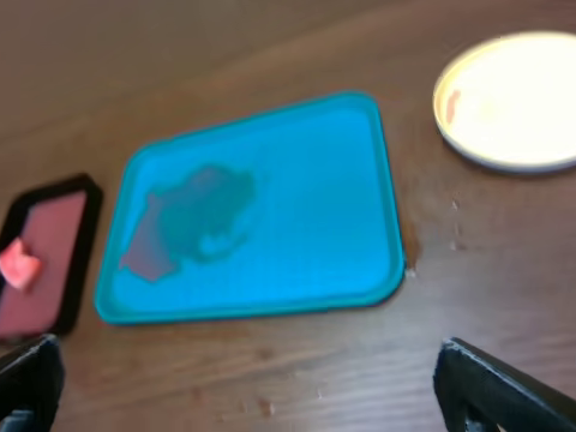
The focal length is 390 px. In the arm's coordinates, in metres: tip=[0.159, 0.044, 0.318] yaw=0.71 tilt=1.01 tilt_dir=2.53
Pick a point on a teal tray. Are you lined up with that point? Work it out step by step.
Teal tray: at (255, 233)
Spot straight below the gripper: (379, 419)
Offset right in the picture ≈ -0.123 m
Offset up in the picture ≈ 0.218 m
Picture right, in the arm's axes = (cos(yaw), sin(yaw)) = (cos(0.71), sin(0.71)) = (0.758, 0.652)
Picture up, in the arm's axes = (-sin(yaw), cos(yaw)) = (-0.652, 0.758)
Move = offset right × picture right + offset up × picture up = -0.123 × (0.758, 0.652) + 0.218 × (-0.652, 0.758) = (-0.235, 0.085) m
Goal = tip + move = (0.159, 0.044) + (-0.235, 0.085) = (-0.076, 0.129) m
Length of the move = √((-0.235)² + 0.085²) = 0.250 m
Lined up (within 0.02 m)? 0.250 ≥ 0.02, so no
